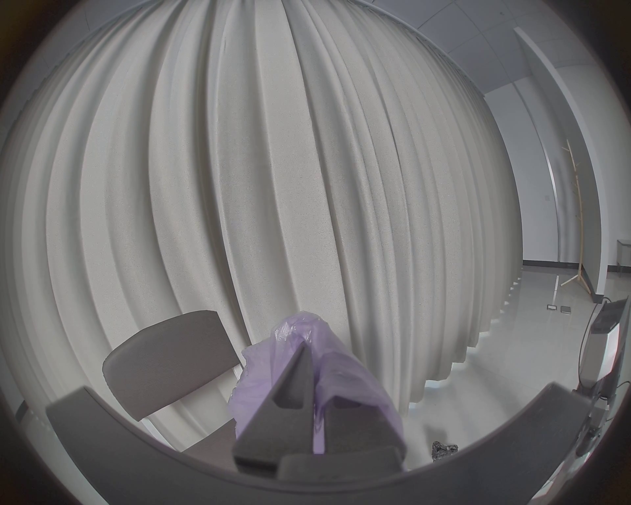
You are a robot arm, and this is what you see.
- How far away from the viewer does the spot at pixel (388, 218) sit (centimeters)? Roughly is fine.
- 43 cm
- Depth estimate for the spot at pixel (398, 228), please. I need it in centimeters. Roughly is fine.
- 50 cm
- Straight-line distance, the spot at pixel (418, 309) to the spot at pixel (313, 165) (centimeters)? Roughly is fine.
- 63 cm
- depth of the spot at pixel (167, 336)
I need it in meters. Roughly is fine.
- 0.33 m
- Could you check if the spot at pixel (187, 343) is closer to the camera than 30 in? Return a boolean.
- true
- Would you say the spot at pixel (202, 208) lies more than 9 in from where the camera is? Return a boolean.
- true
